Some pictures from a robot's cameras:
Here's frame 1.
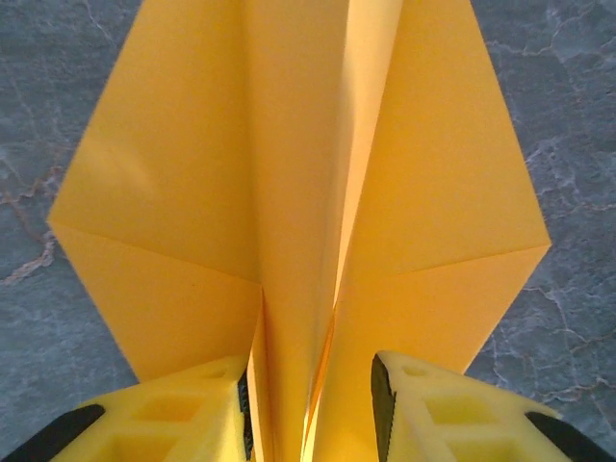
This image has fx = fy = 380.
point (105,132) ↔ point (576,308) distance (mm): 153
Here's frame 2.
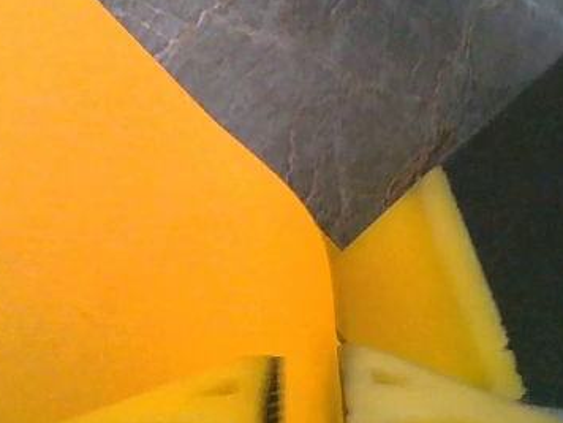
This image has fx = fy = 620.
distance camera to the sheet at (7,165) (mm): 106
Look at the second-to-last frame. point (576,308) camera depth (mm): 122
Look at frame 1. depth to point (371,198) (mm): 110
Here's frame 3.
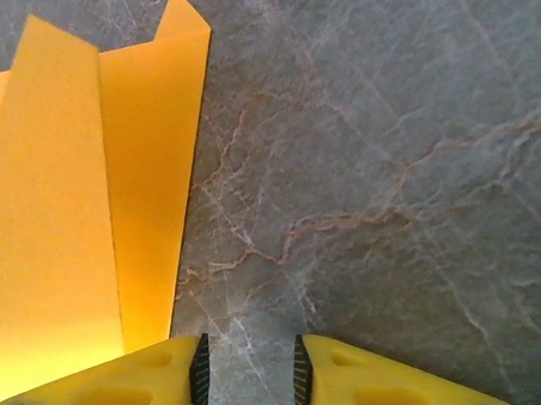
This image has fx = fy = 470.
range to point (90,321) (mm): 95
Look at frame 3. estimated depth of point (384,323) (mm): 83
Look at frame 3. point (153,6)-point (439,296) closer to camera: point (439,296)
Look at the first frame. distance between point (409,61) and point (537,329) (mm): 93
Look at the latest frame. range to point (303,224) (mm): 90
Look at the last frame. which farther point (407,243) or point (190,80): point (190,80)
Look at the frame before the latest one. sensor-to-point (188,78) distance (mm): 120
